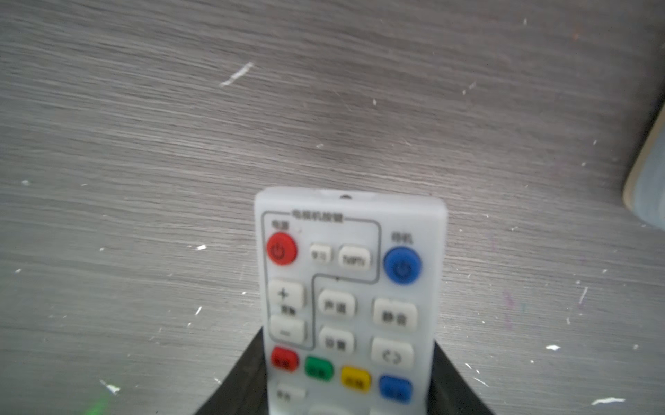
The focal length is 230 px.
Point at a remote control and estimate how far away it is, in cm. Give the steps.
Pixel: (352, 248)
Opposite edges: (261, 301), (438, 301)
Apparent size = 438 − 261 = 177 px
True size ≈ 5.0 cm
Depth = focal length × true size / apparent size = 230 × 5.0 / 177 = 6.5 cm
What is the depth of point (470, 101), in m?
0.146
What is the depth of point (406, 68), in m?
0.139
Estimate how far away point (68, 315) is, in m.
0.189
